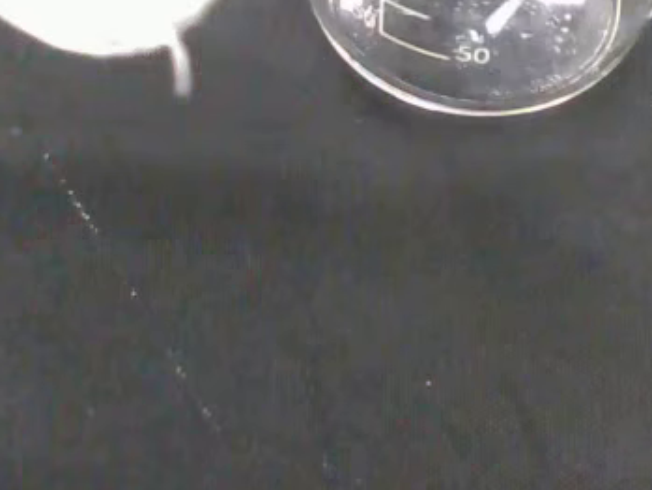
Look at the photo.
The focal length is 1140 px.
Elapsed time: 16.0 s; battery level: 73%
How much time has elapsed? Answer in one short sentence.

The elapsed time is 16.0 s.

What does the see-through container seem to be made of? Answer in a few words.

Clear glass

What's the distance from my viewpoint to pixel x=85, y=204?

7 in

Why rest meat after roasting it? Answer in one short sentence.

Resting helps the meat keep its juices when it is cut.

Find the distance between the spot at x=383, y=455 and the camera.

7 in

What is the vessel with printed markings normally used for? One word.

Measuring

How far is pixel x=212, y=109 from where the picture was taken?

8 in

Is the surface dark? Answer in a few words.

Yes, it is dark.

